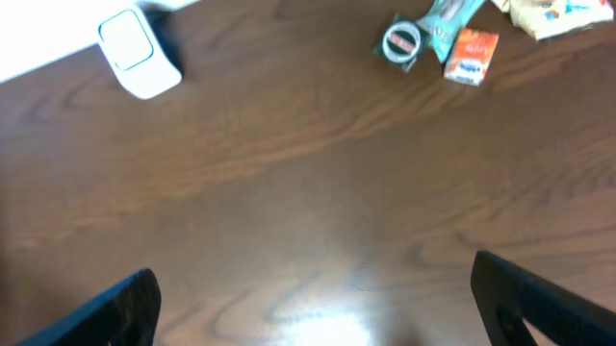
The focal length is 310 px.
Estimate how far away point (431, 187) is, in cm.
46.3
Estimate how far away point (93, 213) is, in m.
0.554
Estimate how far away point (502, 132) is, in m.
0.457
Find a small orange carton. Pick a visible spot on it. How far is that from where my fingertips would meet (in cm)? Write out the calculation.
Where the fingertips would meet: at (304, 286), depth ≈ 9.5 cm
Small orange carton: at (467, 65), depth ≈ 45.0 cm
Ahead = object depth − fingertip depth = 45.0 − 9.5 = 35.5 cm
Right of the fingertips ≈ 23.6 cm
Down from the fingertips ≈ -18.9 cm
Distance = √(ahead² + right² + down²) = √(35.5² + 23.6² + (-18.9)²) = 46.6 cm
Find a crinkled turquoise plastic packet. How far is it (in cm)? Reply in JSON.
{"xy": [449, 14], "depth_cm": 46.1}
